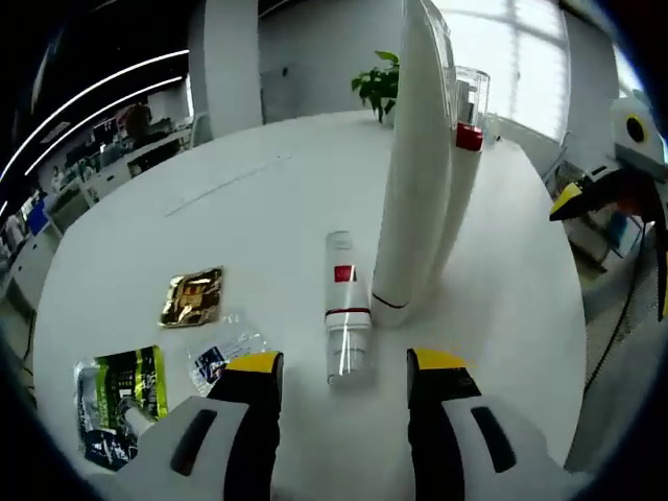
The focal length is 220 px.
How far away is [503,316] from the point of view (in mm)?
145

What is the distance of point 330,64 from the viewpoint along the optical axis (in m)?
2.016

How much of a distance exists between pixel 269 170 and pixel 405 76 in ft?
1.255

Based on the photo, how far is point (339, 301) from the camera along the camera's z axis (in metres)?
0.128

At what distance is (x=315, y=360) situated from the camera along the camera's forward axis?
131 millimetres

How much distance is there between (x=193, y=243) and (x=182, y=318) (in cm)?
11.1

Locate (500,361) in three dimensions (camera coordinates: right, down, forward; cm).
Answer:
(12.2, 8.4, 11.6)

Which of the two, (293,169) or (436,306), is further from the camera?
(293,169)

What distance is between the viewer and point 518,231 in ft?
0.788

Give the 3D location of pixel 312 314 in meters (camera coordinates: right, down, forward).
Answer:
(-0.019, 0.048, 0.159)

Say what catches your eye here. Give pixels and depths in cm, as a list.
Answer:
- white desk [261, 198]: 30.1 cm
- tall white tube [412, 167]: 7.1 cm
- gold sachet [192, 296]: 16.5 cm

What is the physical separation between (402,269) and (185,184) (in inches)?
19.04

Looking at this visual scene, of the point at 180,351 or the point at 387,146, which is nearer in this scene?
the point at 180,351

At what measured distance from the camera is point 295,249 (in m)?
0.215

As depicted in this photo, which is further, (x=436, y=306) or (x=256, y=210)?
(x=256, y=210)

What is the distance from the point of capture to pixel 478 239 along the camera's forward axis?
22.6 centimetres

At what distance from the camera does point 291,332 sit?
147 millimetres

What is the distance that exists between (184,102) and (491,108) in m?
5.313
